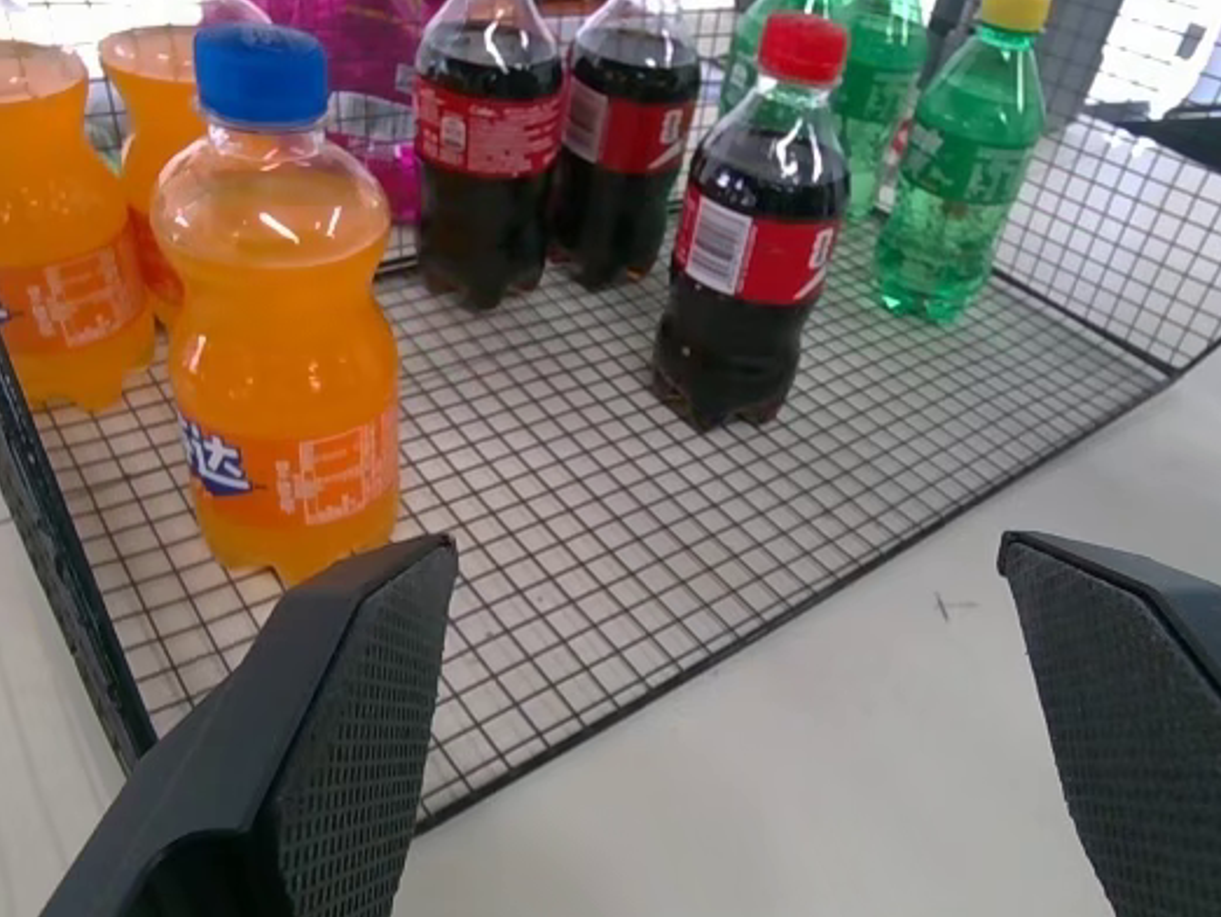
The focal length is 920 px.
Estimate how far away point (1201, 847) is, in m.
0.07
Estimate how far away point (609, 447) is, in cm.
36.7
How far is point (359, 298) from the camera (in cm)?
23.6
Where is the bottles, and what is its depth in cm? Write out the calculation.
Location: (284, 328)
Endpoints: (177, 314), (372, 290)
Span in pixels = √((372 - 177)² + (314 - 290)²) = 196 px
Real span ≈ 4.8 cm
Distance = focal length · real span / span in pixels = 920 · 4.8 / 196 = 22.5 cm
